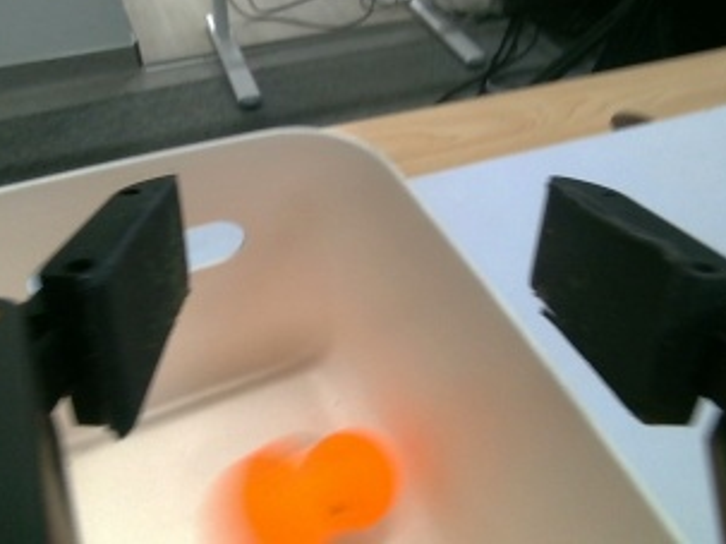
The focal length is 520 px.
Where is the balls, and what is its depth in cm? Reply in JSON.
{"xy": [324, 482], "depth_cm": 23.1}
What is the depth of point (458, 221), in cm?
37.0
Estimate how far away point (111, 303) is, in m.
0.076
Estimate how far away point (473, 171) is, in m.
0.404
